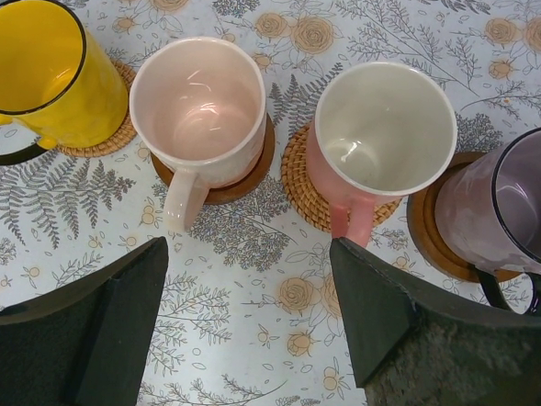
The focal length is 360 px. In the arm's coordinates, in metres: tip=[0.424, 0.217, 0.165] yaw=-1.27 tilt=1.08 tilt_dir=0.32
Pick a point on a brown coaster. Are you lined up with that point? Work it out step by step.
Brown coaster: at (311, 206)
Where the gripper would land if lowered straight down: (258, 262)
Offset right in the picture ~ 0.046 m
Offset up in the picture ~ 0.047 m
Picture right, in the arm's axes = (cos(yaw), sin(yaw)) = (cos(-1.27), sin(-1.27)) = (0.296, -0.955)
Picture up, in the arm's axes = (-sin(yaw), cos(yaw)) = (0.955, 0.296)
Move = offset right * picture right + offset up * picture up = 0.046 * (0.296, -0.955) + 0.047 * (0.955, 0.296) = (0.059, -0.030) m
Goal = tip + move = (0.424, 0.217) + (0.059, -0.030) = (0.483, 0.187) m
Length of the move = sqrt(0.059**2 + (-0.030)**2) = 0.066 m
Lined up (within 0.02 m)? 0.066 >= 0.02, so no
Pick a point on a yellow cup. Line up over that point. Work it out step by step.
Yellow cup: at (38, 71)
Where the gripper would land if lowered straight down: (258, 262)
Offset right in the picture ~ -0.182 m
Offset up in the picture ~ 0.155 m
Picture right, in the arm's axes = (cos(yaw), sin(yaw)) = (cos(-1.27), sin(-1.27)) = (0.296, -0.955)
Picture up, in the arm's axes = (-sin(yaw), cos(yaw)) = (0.955, 0.296)
Move = offset right * picture right + offset up * picture up = -0.182 * (0.296, -0.955) + 0.155 * (0.955, 0.296) = (0.094, 0.220) m
Goal = tip + move = (0.424, 0.217) + (0.094, 0.220) = (0.518, 0.437) m
Length of the move = sqrt(0.094**2 + 0.220**2) = 0.239 m
Lined up already (within 0.02 m)? 0.239 >= 0.02, so no
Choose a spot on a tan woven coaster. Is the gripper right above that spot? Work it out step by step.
Tan woven coaster: at (125, 133)
Where the gripper would land if lowered straight down: (258, 262)
Offset right in the picture ~ -0.117 m
Offset up in the picture ~ 0.112 m
Picture right, in the arm's axes = (cos(yaw), sin(yaw)) = (cos(-1.27), sin(-1.27)) = (0.296, -0.955)
Picture up, in the arm's axes = (-sin(yaw), cos(yaw)) = (0.955, 0.296)
Move = offset right * picture right + offset up * picture up = -0.117 * (0.296, -0.955) + 0.112 * (0.955, 0.296) = (0.072, 0.145) m
Goal = tip + move = (0.424, 0.217) + (0.072, 0.145) = (0.496, 0.362) m
Length of the move = sqrt(0.072**2 + 0.145**2) = 0.162 m
Lined up (within 0.02 m)? 0.162 >= 0.02, so no
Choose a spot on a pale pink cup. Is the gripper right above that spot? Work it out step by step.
Pale pink cup: at (382, 135)
Where the gripper would land if lowered straight down: (258, 262)
Offset right in the picture ~ 0.099 m
Offset up in the picture ~ 0.096 m
Picture right, in the arm's axes = (cos(yaw), sin(yaw)) = (cos(-1.27), sin(-1.27)) = (0.296, -0.955)
Picture up, in the arm's axes = (-sin(yaw), cos(yaw)) = (0.955, 0.296)
Move = offset right * picture right + offset up * picture up = 0.099 * (0.296, -0.955) + 0.096 * (0.955, 0.296) = (0.121, -0.066) m
Goal = tip + move = (0.424, 0.217) + (0.121, -0.066) = (0.545, 0.151) m
Length of the move = sqrt(0.121**2 + (-0.066)**2) = 0.138 m
Lined up (within 0.02 m)? 0.138 >= 0.02, so no
